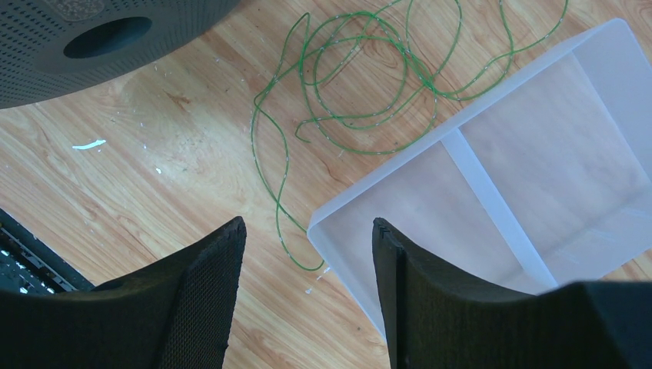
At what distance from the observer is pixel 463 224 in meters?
0.320

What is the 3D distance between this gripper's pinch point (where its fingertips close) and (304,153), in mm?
173

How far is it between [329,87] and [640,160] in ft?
0.985

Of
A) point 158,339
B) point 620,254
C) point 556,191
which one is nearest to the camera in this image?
point 158,339

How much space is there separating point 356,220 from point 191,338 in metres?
0.247

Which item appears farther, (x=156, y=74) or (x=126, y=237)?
(x=126, y=237)

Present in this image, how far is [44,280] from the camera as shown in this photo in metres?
0.340

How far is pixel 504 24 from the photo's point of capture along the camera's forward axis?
0.297 meters

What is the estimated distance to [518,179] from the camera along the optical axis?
12.36 inches

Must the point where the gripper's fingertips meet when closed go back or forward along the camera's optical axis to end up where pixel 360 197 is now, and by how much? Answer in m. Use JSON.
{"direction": "forward", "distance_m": 0.170}

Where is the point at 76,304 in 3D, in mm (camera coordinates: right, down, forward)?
(-34, 17, 45)

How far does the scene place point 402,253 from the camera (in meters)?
0.099

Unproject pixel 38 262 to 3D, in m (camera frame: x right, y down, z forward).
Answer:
(-0.295, 0.083, 0.339)

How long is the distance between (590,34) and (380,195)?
206 millimetres

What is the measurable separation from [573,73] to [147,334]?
0.379 metres

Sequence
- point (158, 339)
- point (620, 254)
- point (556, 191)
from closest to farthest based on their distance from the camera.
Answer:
point (158, 339) → point (620, 254) → point (556, 191)

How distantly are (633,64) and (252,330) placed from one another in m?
0.405

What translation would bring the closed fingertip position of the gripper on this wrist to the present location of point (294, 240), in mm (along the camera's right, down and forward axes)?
(-22, 37, 177)

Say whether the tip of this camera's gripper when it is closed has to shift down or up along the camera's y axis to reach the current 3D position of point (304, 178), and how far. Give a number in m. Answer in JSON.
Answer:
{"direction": "up", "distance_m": 0.023}

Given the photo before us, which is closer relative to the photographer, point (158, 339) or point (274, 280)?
point (158, 339)

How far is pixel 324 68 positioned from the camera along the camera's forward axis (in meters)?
0.306

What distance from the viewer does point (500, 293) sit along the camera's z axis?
0.218 ft

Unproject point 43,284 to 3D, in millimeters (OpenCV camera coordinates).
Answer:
(-288, 106, 338)

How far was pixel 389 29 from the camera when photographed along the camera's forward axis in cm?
30.0

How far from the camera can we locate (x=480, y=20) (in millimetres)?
298

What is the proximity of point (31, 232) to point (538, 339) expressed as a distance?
434mm

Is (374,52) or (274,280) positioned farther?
(274,280)
